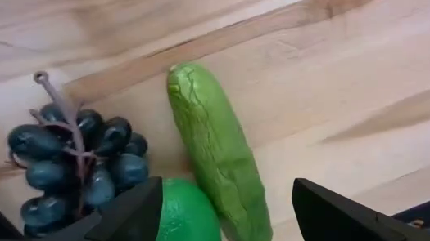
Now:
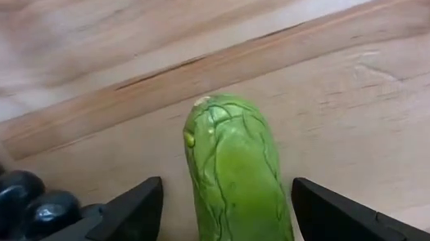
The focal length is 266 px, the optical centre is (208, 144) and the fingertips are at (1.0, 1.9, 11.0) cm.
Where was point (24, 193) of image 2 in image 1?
[93, 122]
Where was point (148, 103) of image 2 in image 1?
[164, 66]
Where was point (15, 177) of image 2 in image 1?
[86, 113]
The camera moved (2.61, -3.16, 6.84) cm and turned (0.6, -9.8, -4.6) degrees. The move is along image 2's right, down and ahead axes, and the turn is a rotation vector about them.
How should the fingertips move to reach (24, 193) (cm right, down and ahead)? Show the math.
Match in image 1: (93, 122)
Lens distortion: small
Corrected for the turn = (93, 122) rotated by (-0.6, 9.8, 4.6) degrees = (146, 119)
Shift in x = 146 − 24 = 122 px
Pixels from centre = 146 − 208 = -62 px
Depth = (focal length × move right − pixels from centre × move ahead) ÷ shift = (266 × 2.61 − (-62) × 6.84) ÷ 122 = (694.26 − (-424.08)) ÷ 122 = 1118.34 ÷ 122 = 9.2 cm
Right of the camera ≈ -6.5 cm
Down from the camera ≈ 1.7 cm
From the fingertips = (right, down, depth) − fingertips = (-6.5, 1.7, 9.2) − (1.0, 1.9, 11.0) = (-7.5, -0.2, -1.8) cm
Between the fingers? no
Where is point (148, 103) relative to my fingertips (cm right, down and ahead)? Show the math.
Match in image 1: (164, 66)
Lens distortion: small
Corrected for the turn = (164, 66) rotated by (-0.6, 9.8, 4.6) degrees = (216, 68)
Shift in x = 216 − 148 = 68 px
Pixels from centre = 216 − 208 = 8 px
Depth = (focal length × move right − pixels from centre × move ahead) ÷ shift = (266 × 2.61 − 8 × 6.84) ÷ 68 = (694.26 − 54.72) ÷ 68 = 639.54 ÷ 68 = 9.4 cm
Right of the camera = (x − centre x) × depth ÷ focal length = (148 − 208) × 9.4 ÷ 266 = -2.1 cm
Down from the camera = (y − centre y) × depth ÷ focal length = (103 − 144) × 9.4 ÷ 266 = -1.4 cm
From the fingertips = (right, down, depth) − fingertips = (-2.1, -1.4, 9.4) − (1.0, 1.9, 11.0) = (-3.1, -3.3, -1.6) cm
Between the fingers? no
